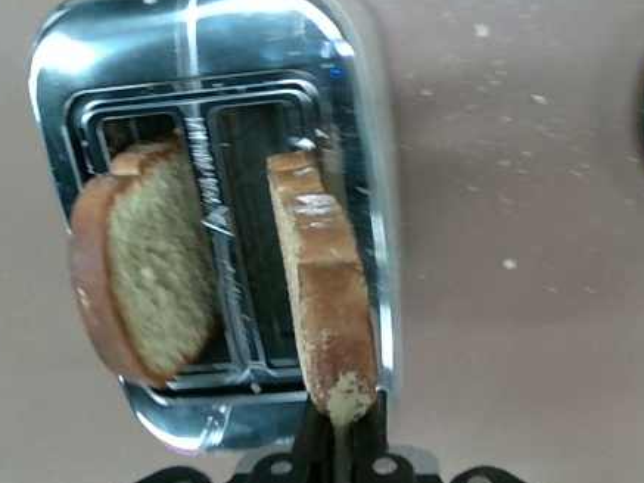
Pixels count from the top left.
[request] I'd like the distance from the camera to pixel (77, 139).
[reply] Around 0.265 m
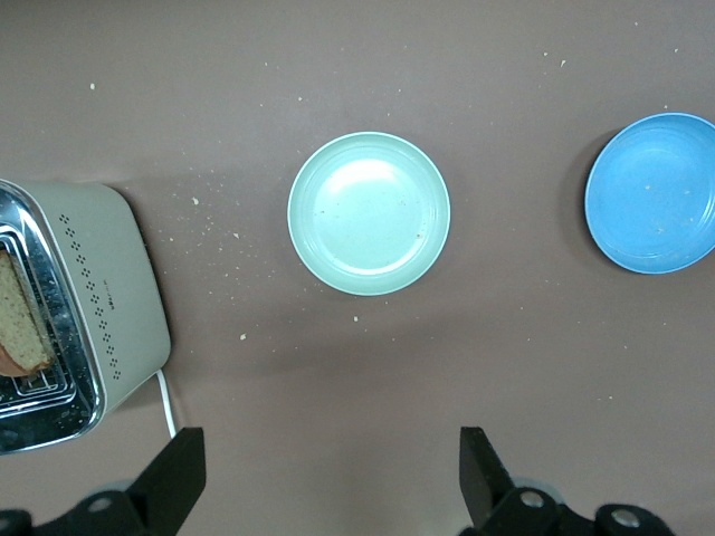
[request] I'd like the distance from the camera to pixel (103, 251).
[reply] Around 0.444 m
